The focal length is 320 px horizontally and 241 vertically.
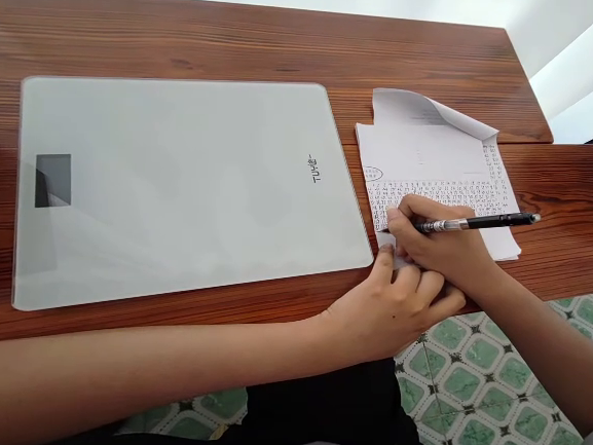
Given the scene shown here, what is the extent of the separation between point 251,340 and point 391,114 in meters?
0.332

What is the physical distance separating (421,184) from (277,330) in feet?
0.785

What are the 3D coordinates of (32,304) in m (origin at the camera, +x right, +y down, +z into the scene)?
(-0.181, 0.077, 0.258)

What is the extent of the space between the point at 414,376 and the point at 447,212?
694mm

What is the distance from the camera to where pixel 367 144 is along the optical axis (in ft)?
1.142

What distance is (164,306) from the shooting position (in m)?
0.271

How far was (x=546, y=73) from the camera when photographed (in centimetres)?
43.3

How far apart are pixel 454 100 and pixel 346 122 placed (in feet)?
0.497

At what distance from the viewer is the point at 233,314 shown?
0.885 ft

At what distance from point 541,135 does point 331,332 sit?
415 millimetres

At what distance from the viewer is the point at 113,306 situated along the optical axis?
27.3 cm

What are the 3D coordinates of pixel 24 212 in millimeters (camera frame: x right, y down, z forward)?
(-199, -8, 282)

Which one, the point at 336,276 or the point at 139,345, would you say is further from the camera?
the point at 336,276

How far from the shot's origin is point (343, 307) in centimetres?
24.1

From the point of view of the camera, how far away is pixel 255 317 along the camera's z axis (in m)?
0.270

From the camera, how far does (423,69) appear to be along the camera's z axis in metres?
0.402

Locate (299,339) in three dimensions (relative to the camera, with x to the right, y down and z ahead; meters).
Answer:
(0.003, 0.108, 0.223)

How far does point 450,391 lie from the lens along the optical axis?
0.702 meters

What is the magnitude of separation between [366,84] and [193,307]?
14.09 inches
